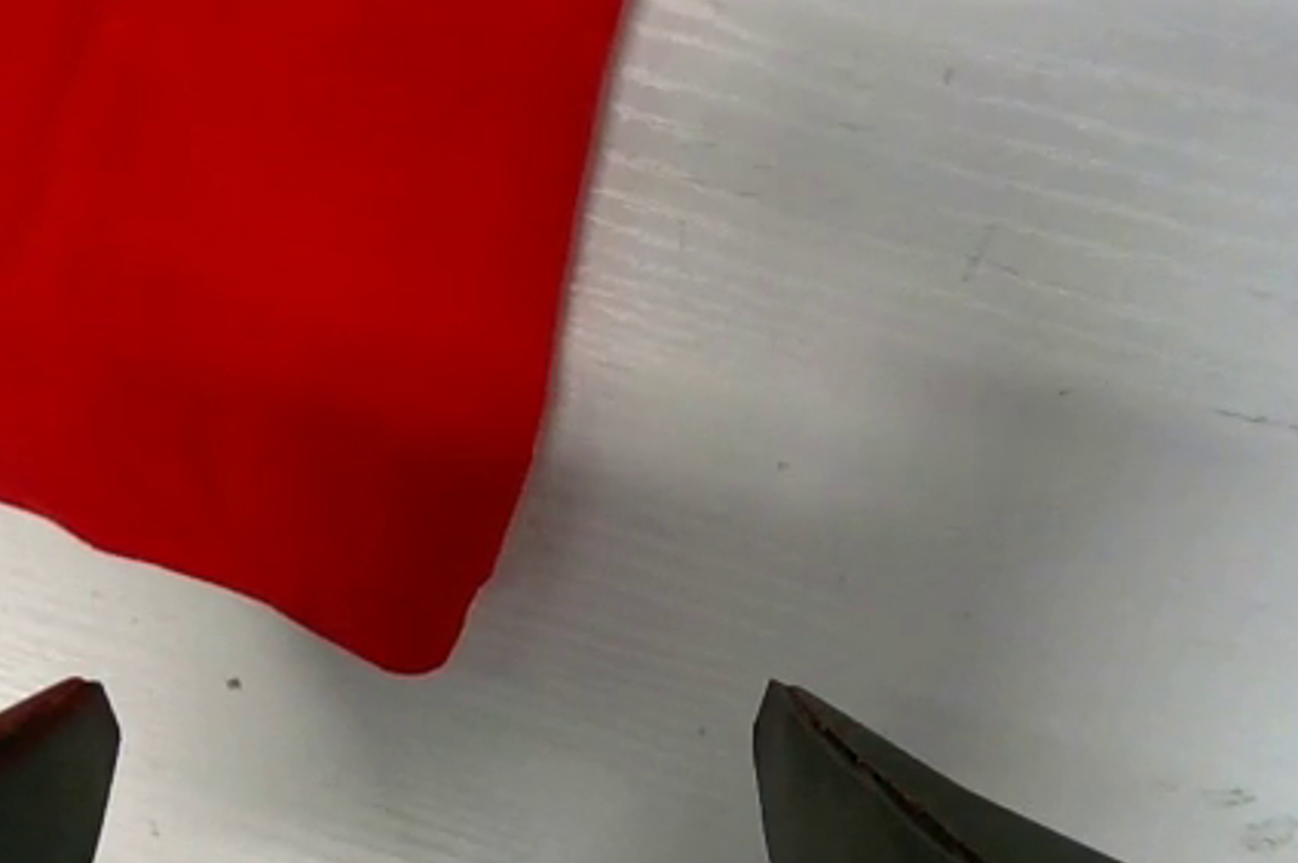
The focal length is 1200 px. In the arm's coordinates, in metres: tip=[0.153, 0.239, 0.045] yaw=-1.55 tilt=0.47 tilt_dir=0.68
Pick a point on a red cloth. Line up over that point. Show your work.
Red cloth: pixel (133, 166)
Going straight down, the gripper lands at: (512, 586)
Error right in the picture ≈ -0.051 m
Error up in the picture ≈ 0.058 m
Picture right, in the arm's axes = (cos(yaw), sin(yaw)) = (cos(-1.55), sin(-1.55)) = (0.021, -1.000)
Picture up, in the arm's axes = (-sin(yaw), cos(yaw)) = (1.000, 0.021)
Move = error right × picture right + error up × picture up = -0.051 × (0.021, -1.000) + 0.058 × (1.000, 0.021) = (0.057, 0.052) m
Goal = tip + move = (0.153, 0.239) + (0.057, 0.052) = (0.210, 0.291) m
Length of the move = √(0.057² + 0.052²) = 0.077 m
Lined up before the move (within 0.02 m)? 0.077 ≥ 0.02, so no
